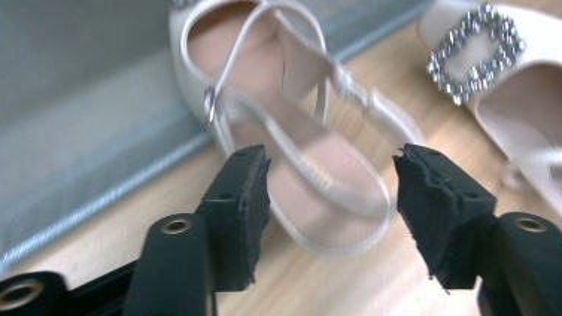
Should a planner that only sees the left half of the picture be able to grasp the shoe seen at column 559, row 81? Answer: no
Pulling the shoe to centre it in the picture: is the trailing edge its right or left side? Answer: right
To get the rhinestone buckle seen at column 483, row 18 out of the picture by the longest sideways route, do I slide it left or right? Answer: left
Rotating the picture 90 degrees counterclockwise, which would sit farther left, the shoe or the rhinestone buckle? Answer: the rhinestone buckle
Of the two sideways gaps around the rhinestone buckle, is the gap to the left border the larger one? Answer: yes
